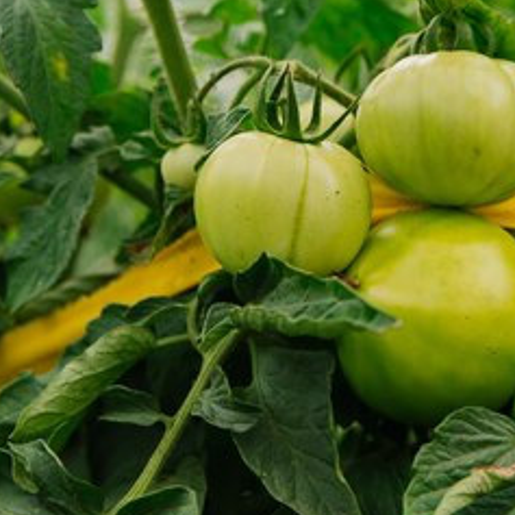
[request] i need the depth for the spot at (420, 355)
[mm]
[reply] Around 653 mm.
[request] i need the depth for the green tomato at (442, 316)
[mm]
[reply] Around 651 mm.
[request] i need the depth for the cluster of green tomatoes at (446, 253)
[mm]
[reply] Around 661 mm.
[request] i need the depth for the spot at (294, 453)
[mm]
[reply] Around 647 mm.
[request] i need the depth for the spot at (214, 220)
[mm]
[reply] Around 657 mm.
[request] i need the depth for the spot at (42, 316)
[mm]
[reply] Around 814 mm.
